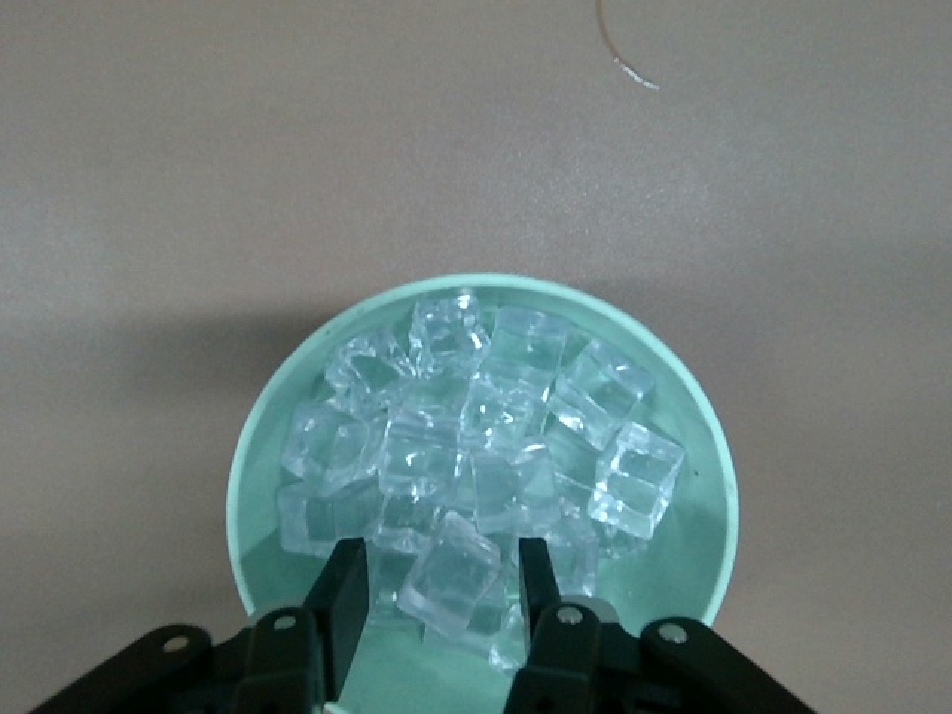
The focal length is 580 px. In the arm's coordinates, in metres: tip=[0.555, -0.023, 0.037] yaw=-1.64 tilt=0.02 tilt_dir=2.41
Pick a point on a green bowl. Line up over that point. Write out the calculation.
Green bowl: pixel (402, 676)
Where the gripper would land: (442, 562)
Gap right in the image: about -0.013 m
Gap up in the image: about -0.036 m
Image right, in the arm's axes = (cos(yaw), sin(yaw)) = (cos(-1.64), sin(-1.64)) = (-0.069, -0.998)
Image up, in the arm's axes = (-sin(yaw), cos(yaw)) = (0.998, -0.069)
Move = gap right * image right + gap up * image up = -0.013 * (-0.069, -0.998) + (-0.036) * (0.998, -0.069) = (-0.035, 0.015) m
New position = tip + move = (0.555, -0.023) + (-0.035, 0.015) = (0.520, -0.008) m
Length of the move = sqrt((-0.035)^2 + 0.015^2) = 0.038 m
Already lined up (within 0.02 m)? 0.038 >= 0.02, so no
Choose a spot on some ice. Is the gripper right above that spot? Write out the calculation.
Ice: pixel (597, 393)
Where the gripper would land: (442, 562)
Gap right in the image: about 0.046 m
Gap up in the image: about 0.048 m
Image right, in the arm's axes = (cos(yaw), sin(yaw)) = (cos(-1.64), sin(-1.64)) = (-0.069, -0.998)
Image up, in the arm's axes = (-sin(yaw), cos(yaw)) = (0.998, -0.069)
Move = gap right * image right + gap up * image up = 0.046 * (-0.069, -0.998) + 0.048 * (0.998, -0.069) = (0.045, -0.049) m
New position = tip + move = (0.555, -0.023) + (0.045, -0.049) = (0.600, -0.072) m
Length of the move = sqrt(0.045^2 + (-0.049)^2) = 0.067 m
Lined up (within 0.02 m)? 0.067 >= 0.02, so no
